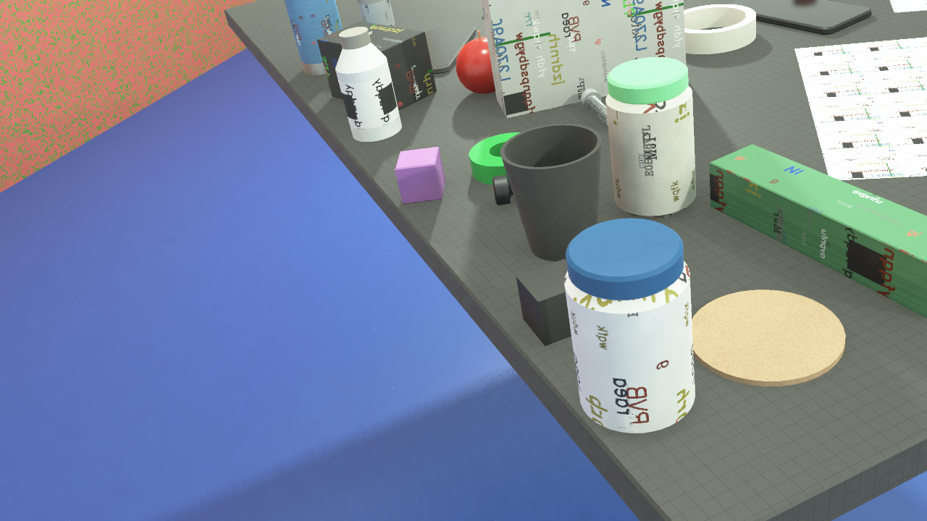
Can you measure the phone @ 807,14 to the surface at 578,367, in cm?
roughly 68.6 centimetres

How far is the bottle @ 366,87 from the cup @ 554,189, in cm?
roughly 33.8 centimetres

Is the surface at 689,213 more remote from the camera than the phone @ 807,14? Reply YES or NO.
NO

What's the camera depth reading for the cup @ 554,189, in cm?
roughly 63.1 centimetres

